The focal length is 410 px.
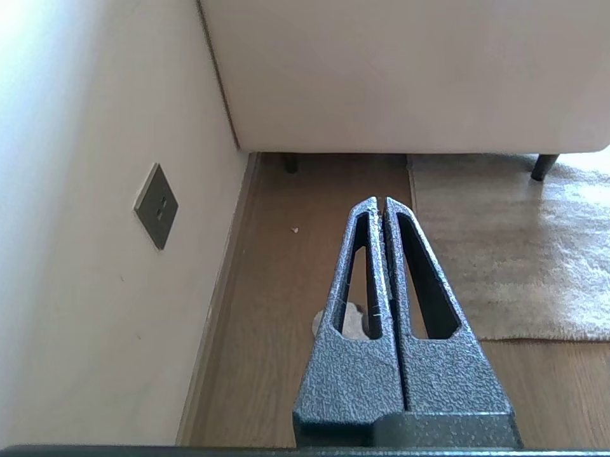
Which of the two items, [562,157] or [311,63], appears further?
[562,157]

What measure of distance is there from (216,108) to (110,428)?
57.2 cm

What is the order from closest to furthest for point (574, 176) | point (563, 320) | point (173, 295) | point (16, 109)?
point (16, 109) < point (173, 295) < point (563, 320) < point (574, 176)

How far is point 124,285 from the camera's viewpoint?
49.8 centimetres

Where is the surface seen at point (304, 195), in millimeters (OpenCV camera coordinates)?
(-1, -84, 1068)

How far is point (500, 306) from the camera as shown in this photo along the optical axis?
811mm

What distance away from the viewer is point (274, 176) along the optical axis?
1.122 m

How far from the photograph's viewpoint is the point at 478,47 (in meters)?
0.723

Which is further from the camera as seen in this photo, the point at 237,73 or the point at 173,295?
the point at 237,73

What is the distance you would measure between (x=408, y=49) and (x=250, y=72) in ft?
0.974

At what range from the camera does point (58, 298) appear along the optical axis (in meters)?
0.389

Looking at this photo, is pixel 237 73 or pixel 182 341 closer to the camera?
pixel 182 341

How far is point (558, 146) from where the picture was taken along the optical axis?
0.871m

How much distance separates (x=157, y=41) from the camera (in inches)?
22.59

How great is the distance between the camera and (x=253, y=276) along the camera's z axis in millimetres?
921

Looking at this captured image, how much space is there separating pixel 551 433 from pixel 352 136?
0.678m

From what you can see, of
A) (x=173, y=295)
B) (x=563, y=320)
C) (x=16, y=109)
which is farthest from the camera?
(x=563, y=320)

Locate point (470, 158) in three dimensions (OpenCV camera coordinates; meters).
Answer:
(0.450, -0.189, 1.095)

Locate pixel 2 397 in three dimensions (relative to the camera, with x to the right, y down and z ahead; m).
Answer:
(-0.226, 0.127, 0.332)

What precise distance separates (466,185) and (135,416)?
2.873 feet

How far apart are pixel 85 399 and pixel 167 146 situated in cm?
33.6

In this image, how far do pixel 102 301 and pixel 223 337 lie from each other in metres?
0.402

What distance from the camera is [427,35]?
0.716 meters
